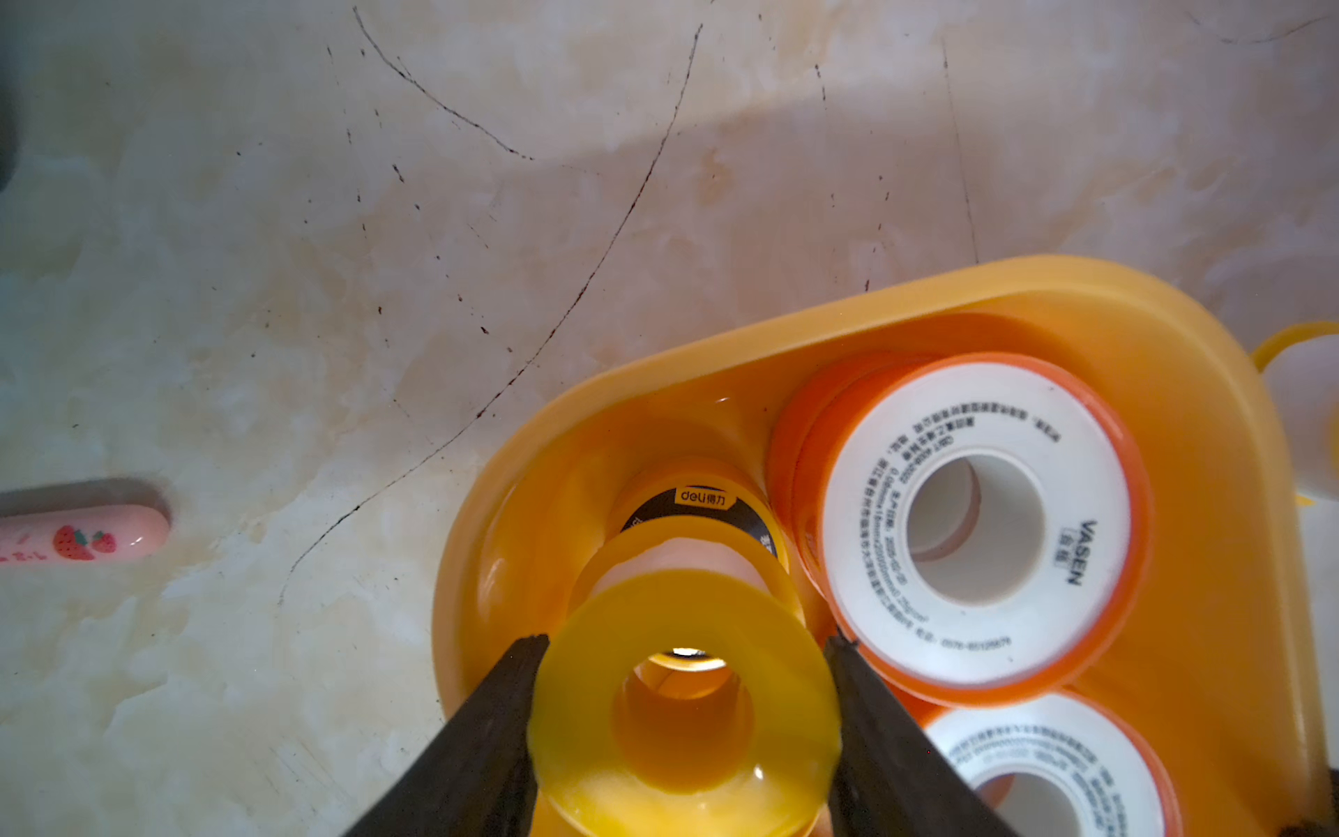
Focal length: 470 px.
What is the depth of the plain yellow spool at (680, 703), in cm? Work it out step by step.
Real span ~ 5.2 cm
Opposite edges: (533, 703), (837, 703)
Span in pixels = 837 - 533 = 304 px
Distance from the camera = focal length * real span / span in pixels = 470 * 5.2 / 304 = 8.0 cm
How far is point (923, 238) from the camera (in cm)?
13.9
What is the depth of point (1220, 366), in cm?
8.6
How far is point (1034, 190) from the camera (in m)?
0.138
